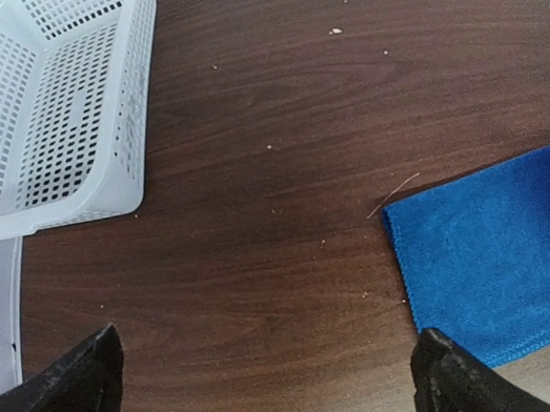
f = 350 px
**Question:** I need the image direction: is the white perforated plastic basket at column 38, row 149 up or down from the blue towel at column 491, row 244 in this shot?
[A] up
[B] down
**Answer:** A

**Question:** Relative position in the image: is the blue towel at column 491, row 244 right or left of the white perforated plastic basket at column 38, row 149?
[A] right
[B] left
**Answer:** A

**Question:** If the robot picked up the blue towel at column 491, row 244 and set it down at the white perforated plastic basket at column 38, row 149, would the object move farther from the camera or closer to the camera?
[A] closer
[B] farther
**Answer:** B

